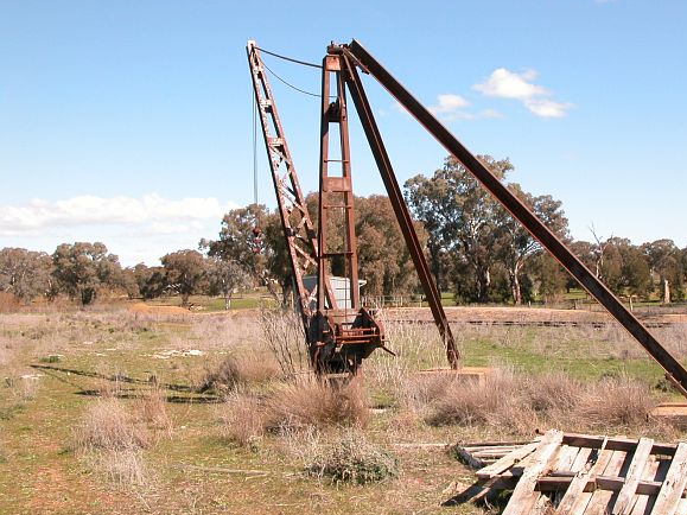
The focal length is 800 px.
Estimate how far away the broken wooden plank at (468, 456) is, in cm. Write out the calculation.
Edge pixels: (456, 456), (489, 456)
Real size ≈ 40.1 cm
Size in the image = 489 − 456 = 33 px
Distance = focal length × real size / size in the image = 800 × 40.1 / 33 = 972.1 cm
